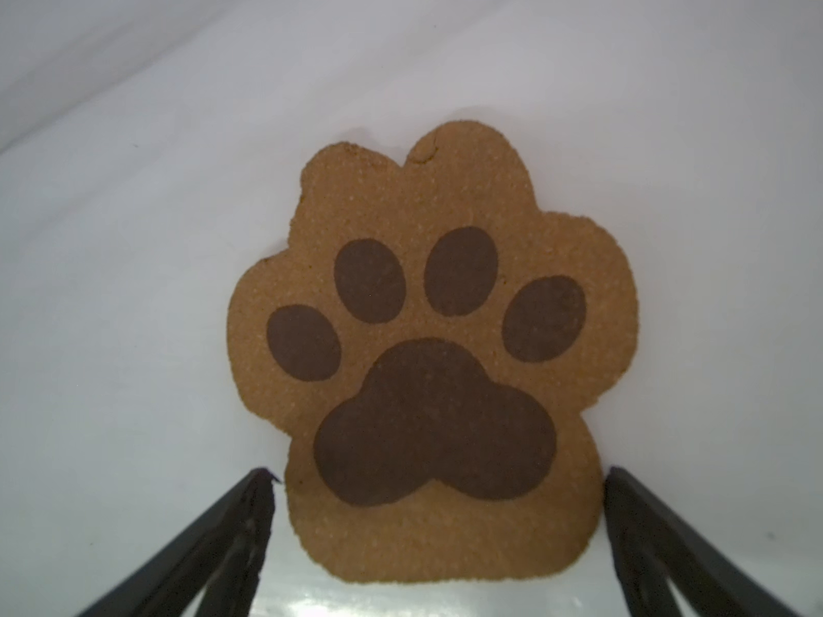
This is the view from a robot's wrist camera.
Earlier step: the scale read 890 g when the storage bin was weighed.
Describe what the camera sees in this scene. A brown, paw-shaped piece that looks like a cork coaster rests on a plain white surface. It has a darker brown paw print on it, with four toe pads and one large pad. Two dark gripper fingers reach in from the bottom corners, one on each side of it.
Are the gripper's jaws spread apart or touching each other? Spread apart
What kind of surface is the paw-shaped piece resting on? A plain white surface
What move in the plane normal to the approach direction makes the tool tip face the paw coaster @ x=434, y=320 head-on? 0.1 centimetres right, then 3.7 centimetres up
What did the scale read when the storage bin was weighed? 890 g
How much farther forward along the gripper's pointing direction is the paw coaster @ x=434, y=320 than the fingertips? 2.3 centimetres
